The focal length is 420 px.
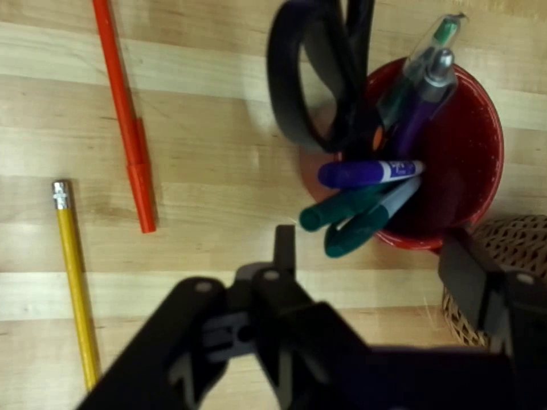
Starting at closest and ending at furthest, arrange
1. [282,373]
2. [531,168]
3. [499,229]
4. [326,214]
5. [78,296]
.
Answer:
[282,373], [326,214], [78,296], [499,229], [531,168]

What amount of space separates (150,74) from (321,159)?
0.11 m

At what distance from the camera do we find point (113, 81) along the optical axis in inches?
9.10

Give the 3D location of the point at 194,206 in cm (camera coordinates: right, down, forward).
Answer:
(-4.7, 0.1, 25.2)

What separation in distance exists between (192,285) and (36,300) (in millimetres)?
167

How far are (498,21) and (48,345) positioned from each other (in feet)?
1.17

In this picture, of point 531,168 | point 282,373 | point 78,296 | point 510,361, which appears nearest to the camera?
point 510,361

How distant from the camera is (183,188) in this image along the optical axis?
24.9 cm

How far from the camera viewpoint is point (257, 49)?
0.25 meters

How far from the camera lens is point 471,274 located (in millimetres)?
137

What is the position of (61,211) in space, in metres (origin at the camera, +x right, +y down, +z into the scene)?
(-0.113, 0.004, 0.230)

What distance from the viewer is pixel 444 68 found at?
0.469 ft

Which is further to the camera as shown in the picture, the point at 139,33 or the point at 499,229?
the point at 499,229

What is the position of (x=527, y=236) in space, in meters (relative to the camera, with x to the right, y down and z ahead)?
(0.154, 0.019, 0.245)

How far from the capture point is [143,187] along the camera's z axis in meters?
0.24

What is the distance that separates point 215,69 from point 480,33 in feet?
0.61

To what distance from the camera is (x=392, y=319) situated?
0.29 m

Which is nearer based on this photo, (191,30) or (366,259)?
(191,30)

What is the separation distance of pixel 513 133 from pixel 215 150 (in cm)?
21.6

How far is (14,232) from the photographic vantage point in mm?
233

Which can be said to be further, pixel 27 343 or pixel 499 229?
pixel 499 229

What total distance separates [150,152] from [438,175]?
0.556ft

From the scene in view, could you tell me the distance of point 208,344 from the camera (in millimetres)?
110
